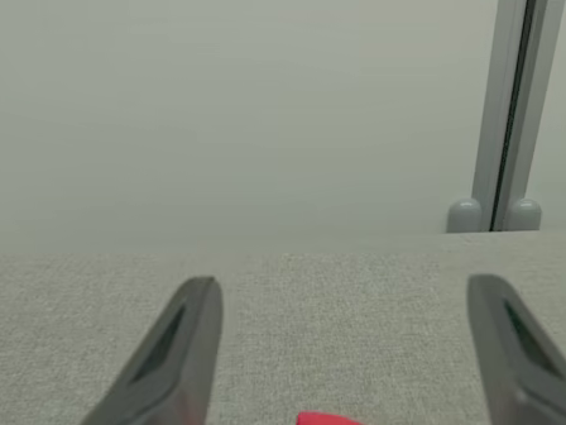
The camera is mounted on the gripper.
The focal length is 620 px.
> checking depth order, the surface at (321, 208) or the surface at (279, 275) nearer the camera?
The surface at (279, 275)
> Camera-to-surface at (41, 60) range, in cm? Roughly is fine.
66 cm
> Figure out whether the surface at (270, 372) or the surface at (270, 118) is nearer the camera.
The surface at (270, 372)
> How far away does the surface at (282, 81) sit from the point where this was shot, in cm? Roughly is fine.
66 cm
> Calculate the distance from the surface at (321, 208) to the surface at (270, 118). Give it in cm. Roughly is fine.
12 cm
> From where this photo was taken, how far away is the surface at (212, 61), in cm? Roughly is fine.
65 cm
